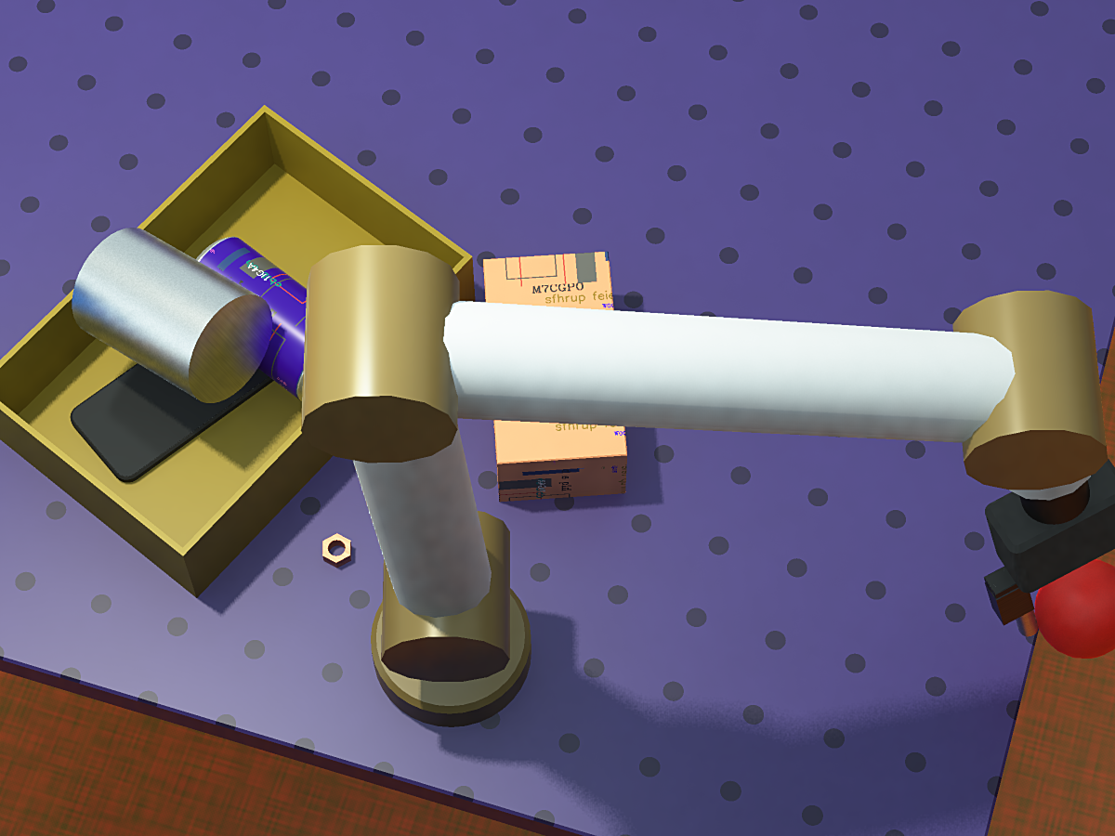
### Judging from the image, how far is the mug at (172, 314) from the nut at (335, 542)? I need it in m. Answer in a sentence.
The real-world distance between the mug at (172, 314) and the nut at (335, 542) is approximately 0.20m.

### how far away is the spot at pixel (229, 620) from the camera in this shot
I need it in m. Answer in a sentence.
Measured from the camera, the spot at pixel (229, 620) is 1.85m away.

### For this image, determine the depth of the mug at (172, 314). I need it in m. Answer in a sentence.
The mug at (172, 314) appears at a camera distance of 1.79m.

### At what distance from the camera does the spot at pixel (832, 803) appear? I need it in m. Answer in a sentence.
From the viewpoint of this photo, the spot at pixel (832, 803) is 1.79m away.

